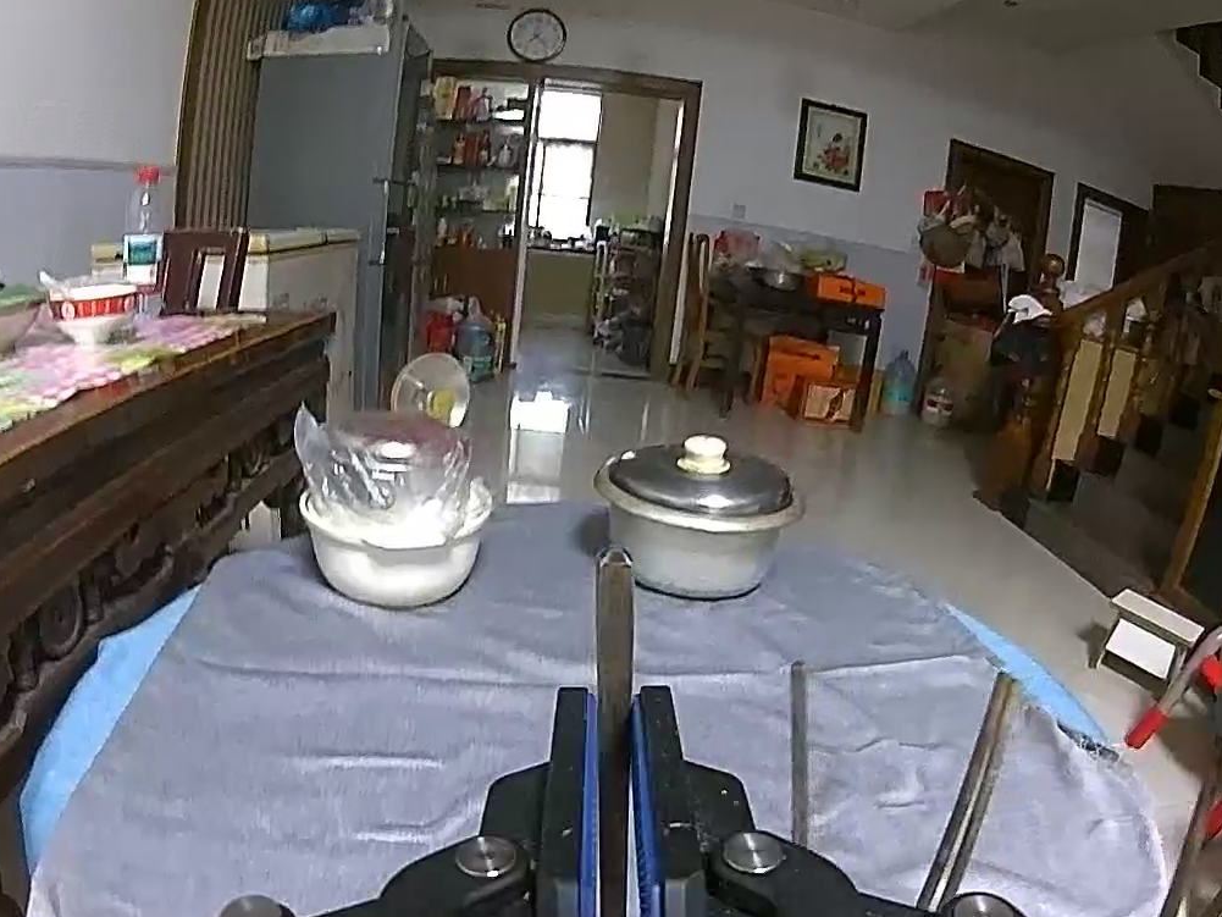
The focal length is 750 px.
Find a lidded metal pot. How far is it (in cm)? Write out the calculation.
Location: (698, 520)
Opposite edges: (609, 539), (798, 498)
Span in the image = √((798 - 609)² + (539 - 498)²) = 193 px
Real span ≈ 19.6 cm
Depth = focal length × real span / span in the image = 750 × 19.6 / 193 = 76.2 cm
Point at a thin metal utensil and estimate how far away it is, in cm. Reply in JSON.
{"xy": [614, 642], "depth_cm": 12.7}
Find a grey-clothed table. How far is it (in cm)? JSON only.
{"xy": [358, 716], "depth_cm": 51.0}
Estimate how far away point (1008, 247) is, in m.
4.659
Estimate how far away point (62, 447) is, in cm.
43.2
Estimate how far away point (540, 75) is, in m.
4.135
